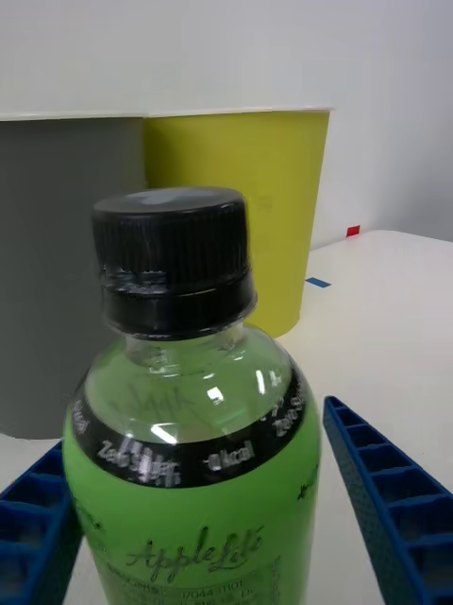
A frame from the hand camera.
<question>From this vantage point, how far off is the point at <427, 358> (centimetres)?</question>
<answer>The point at <427, 358> sits about 36.9 cm away.</answer>
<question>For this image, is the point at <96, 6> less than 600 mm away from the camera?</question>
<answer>Yes.</answer>
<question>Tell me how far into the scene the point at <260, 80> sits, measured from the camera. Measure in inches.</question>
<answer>Roughly 19.9 in from the viewpoint.</answer>
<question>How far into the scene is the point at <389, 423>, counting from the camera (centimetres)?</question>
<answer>It's roughly 29.4 cm from the lens.</answer>
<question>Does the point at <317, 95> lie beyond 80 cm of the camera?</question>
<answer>No.</answer>
